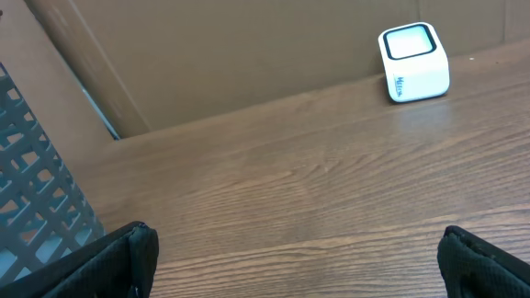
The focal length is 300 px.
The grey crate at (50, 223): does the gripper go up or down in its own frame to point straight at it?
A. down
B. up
A
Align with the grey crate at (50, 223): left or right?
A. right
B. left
B
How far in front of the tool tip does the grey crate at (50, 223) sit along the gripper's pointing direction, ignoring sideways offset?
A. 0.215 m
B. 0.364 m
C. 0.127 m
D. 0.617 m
C
